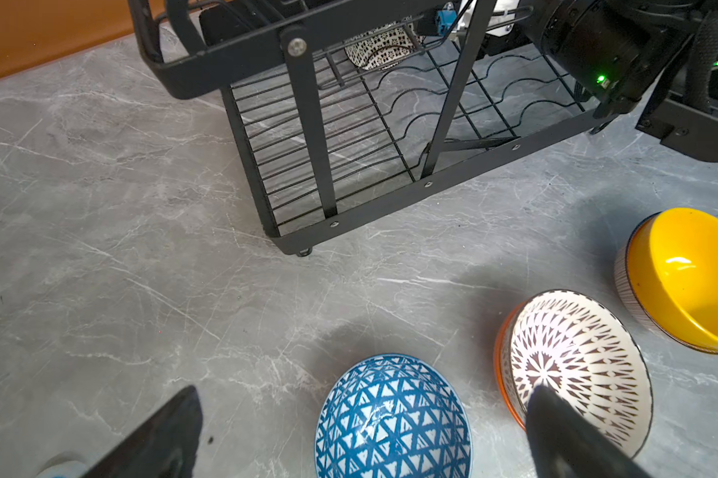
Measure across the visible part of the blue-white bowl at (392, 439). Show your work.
Real size ≈ 11.6 cm
Edges: (315, 437), (470, 437)
Apparent size = 470 − 315 = 155 px
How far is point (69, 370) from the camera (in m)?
0.32
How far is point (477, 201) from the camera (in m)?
0.37
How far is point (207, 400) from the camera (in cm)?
30.7
